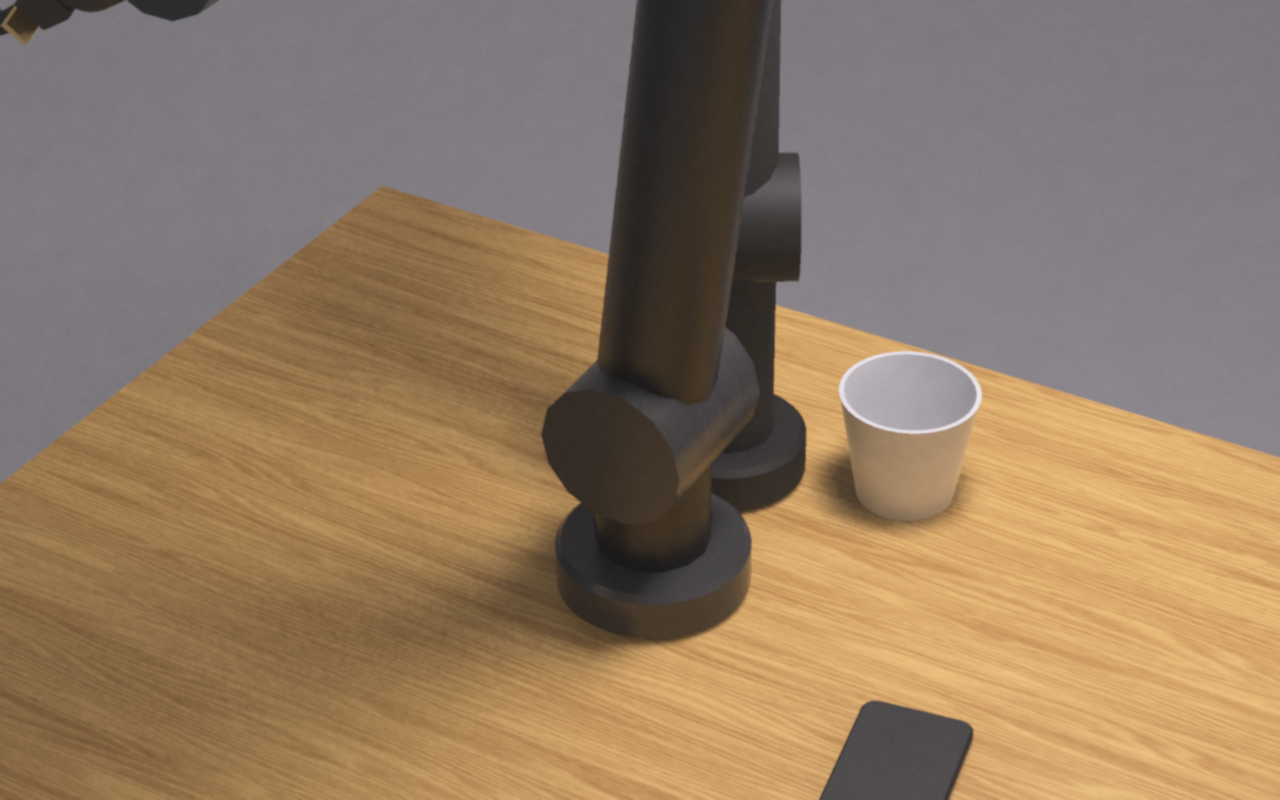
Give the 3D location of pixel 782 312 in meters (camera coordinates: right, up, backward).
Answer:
(0.104, 0.064, -1.922)

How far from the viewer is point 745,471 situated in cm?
170.9

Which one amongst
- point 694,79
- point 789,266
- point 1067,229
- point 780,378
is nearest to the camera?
point 694,79

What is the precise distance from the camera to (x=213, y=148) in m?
3.592

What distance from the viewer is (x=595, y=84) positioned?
372.8 centimetres

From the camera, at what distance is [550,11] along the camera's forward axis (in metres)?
3.914

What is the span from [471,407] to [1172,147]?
1.957m

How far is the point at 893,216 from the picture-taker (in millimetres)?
3426

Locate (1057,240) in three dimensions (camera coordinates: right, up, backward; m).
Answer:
(0.536, 0.205, -3.373)

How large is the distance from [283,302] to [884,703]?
61.2 cm

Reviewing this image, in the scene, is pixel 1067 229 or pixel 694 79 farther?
pixel 1067 229

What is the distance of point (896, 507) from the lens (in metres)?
1.712

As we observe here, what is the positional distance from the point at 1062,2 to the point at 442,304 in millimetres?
2190

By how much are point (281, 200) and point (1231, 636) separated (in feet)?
6.819

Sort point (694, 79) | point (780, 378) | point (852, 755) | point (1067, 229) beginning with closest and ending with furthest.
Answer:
1. point (694, 79)
2. point (852, 755)
3. point (780, 378)
4. point (1067, 229)

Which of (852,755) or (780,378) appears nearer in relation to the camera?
(852,755)

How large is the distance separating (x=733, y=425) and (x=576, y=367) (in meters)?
0.294

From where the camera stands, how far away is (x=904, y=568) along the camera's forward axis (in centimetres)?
167.9

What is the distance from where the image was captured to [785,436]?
1738 millimetres

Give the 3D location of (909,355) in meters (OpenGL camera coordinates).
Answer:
(0.178, 0.029, -1.734)

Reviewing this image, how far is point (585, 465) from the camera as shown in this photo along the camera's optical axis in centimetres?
157.5

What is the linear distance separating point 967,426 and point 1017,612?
0.125 m
